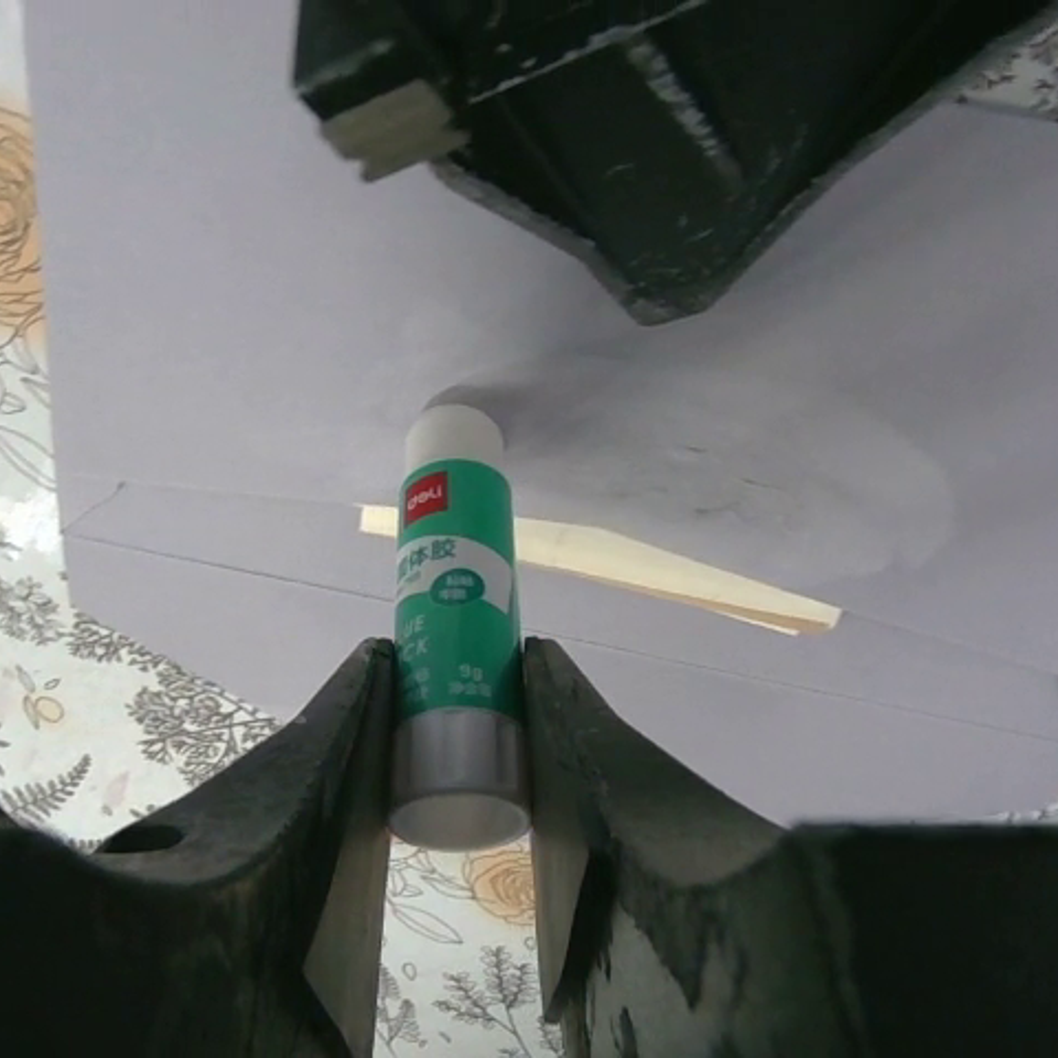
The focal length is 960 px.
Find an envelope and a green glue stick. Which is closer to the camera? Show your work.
Envelope: pixel (959, 439), depth ≈ 16.6 cm
Green glue stick: pixel (459, 743), depth ≈ 12.4 cm
Comparison: 12.4 < 16.6
Closer to the camera: green glue stick
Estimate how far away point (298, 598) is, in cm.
20.4
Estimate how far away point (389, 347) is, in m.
0.17
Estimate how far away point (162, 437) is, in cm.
19.0
